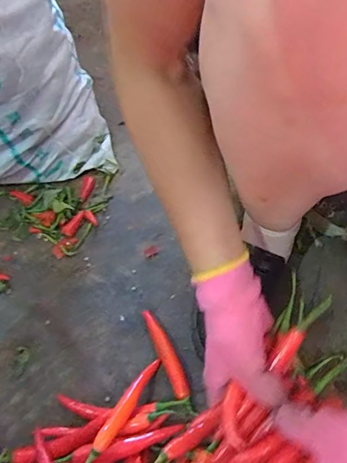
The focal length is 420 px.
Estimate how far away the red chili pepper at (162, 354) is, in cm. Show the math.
Edge pixels: (147, 309), (186, 398)
Real size ≈ 11.7 cm
Apparent size = √((186 - 147)² + (398 - 309)²) = 97 px
Distance = focal length × real size / apparent size = 420 × 11.7 / 97 = 50.7 cm
